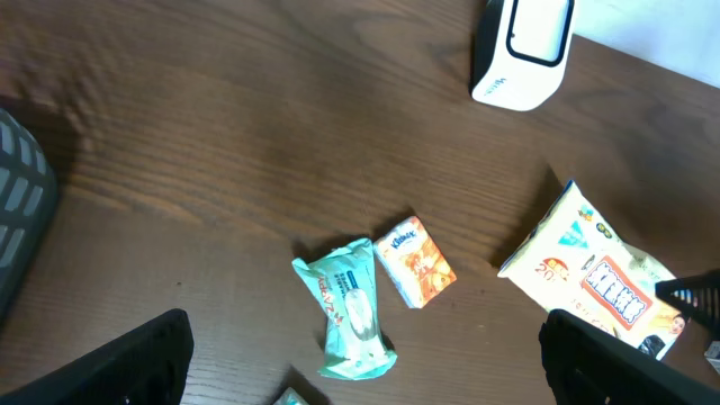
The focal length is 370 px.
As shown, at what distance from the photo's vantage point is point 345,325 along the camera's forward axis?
11.95 inches

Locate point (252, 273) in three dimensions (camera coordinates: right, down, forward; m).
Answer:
(-0.100, 0.064, 0.331)

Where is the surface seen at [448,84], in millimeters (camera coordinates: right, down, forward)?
(100, -138, 427)

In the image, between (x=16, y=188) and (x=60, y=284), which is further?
(x=60, y=284)

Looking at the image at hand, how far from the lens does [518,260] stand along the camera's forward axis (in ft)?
1.23

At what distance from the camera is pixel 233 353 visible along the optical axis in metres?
0.31

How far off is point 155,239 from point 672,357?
0.59 m

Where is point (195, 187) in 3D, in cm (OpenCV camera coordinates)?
(-15.3, -1.4, 33.1)

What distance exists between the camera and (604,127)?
19.00 inches

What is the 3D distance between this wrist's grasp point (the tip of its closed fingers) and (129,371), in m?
0.05

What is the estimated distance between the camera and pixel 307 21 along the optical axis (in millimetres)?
394

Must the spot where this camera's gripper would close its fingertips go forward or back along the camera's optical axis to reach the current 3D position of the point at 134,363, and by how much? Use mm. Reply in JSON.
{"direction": "back", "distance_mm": 20}

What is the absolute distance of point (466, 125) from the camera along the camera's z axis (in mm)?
424

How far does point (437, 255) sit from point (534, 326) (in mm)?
152

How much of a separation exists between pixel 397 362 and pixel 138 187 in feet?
0.94

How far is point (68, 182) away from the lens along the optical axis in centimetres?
30.5

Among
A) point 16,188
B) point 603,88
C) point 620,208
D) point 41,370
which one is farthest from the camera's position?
point 603,88

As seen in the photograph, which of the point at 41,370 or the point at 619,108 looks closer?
the point at 41,370

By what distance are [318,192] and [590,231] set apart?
0.953ft

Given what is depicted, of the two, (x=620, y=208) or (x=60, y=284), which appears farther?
(x=620, y=208)

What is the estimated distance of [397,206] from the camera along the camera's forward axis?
38.1 centimetres

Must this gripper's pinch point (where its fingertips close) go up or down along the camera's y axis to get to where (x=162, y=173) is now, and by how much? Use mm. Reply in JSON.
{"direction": "up", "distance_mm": 60}

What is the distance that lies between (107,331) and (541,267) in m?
0.40

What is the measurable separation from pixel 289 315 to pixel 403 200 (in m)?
0.16

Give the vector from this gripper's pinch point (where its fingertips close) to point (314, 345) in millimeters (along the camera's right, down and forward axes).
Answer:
(-43, 97, 238)

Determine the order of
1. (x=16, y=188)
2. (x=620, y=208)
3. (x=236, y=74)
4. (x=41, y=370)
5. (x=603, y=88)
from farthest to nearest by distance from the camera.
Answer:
(x=603, y=88)
(x=620, y=208)
(x=236, y=74)
(x=41, y=370)
(x=16, y=188)

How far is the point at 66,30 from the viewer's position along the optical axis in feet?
1.07
